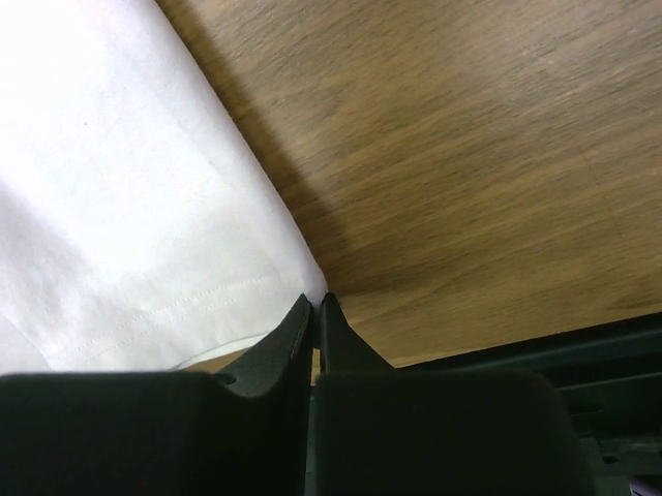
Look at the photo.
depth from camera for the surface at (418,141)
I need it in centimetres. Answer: About 11.5 cm.
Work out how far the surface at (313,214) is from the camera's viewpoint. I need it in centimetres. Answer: About 13.5 cm.
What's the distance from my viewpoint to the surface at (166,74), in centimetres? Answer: About 11.5 cm.
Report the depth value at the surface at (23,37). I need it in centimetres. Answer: About 11.5 cm.
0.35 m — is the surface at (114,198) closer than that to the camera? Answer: Yes.
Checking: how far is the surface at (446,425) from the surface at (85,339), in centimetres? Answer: About 20.5 cm.
